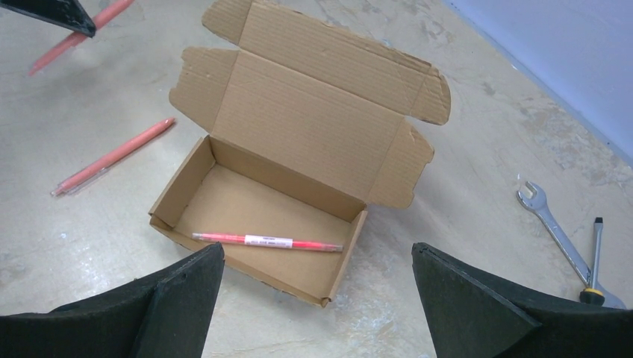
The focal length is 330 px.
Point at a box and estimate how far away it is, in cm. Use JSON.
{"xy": [313, 151], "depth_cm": 31.4}
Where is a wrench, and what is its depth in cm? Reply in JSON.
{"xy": [534, 203], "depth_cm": 38.7}
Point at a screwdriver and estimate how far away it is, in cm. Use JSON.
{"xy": [592, 292], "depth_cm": 33.7}
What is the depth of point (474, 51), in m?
0.486
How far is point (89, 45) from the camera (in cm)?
42.2
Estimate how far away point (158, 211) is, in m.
0.297
